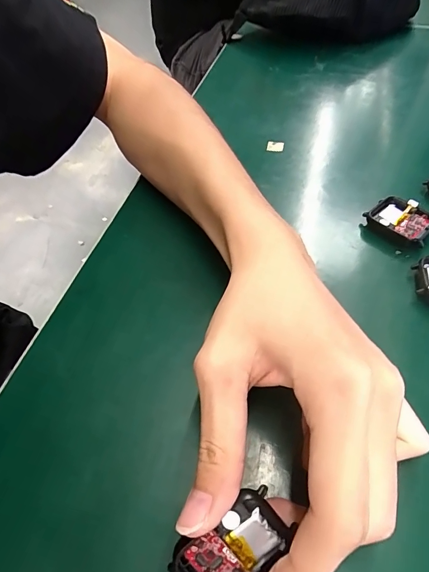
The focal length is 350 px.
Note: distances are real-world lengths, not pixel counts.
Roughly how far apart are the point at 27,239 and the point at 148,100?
49.08 inches

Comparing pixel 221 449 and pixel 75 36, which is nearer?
pixel 221 449

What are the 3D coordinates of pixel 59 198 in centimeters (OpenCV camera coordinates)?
(-63.8, -36.0, 148.1)

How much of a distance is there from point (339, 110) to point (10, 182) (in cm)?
146.2

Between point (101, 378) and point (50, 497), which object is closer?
point (50, 497)

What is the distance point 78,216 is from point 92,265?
1.283 m

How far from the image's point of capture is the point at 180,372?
20.4 centimetres

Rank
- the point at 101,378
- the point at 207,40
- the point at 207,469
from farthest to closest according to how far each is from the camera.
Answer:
the point at 207,40, the point at 101,378, the point at 207,469

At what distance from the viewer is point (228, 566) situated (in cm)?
13.8

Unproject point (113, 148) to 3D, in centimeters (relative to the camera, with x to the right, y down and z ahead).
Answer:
(-47.4, -64.9, 170.4)

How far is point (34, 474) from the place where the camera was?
17.7 cm

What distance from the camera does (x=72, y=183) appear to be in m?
1.567

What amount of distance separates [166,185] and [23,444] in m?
0.195

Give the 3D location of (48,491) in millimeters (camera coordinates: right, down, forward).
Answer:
(-81, 101, 172)

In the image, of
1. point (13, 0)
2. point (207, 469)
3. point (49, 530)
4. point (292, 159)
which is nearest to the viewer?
point (207, 469)

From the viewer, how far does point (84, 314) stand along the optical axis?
23.6 centimetres

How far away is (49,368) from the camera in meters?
0.210

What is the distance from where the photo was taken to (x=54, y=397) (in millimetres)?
199

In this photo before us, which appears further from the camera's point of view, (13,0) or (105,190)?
(105,190)

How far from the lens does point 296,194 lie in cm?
30.3

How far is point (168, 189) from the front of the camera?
273 mm

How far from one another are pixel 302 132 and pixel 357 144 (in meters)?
0.304

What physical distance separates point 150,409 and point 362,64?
0.489m
